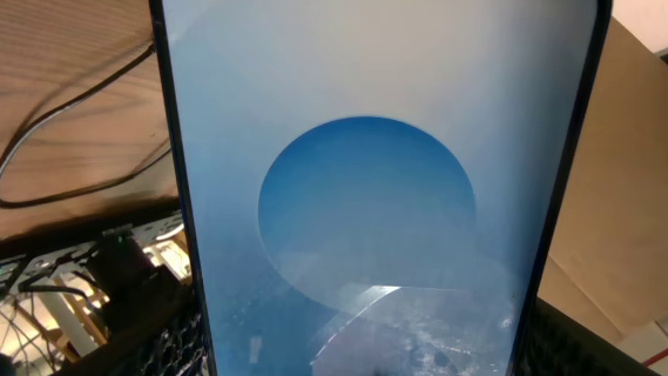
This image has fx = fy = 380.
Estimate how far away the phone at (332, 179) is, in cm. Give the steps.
Actual size: about 7.4 cm
Edge pixels: (179, 179), (566, 179)
Apparent size = 566 - 179 = 387 px
Depth = focal length * actual size / apparent size = 380 * 7.4 / 387 = 7.3 cm
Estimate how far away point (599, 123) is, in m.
0.798
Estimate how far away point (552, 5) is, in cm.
6.1
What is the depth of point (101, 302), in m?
0.476
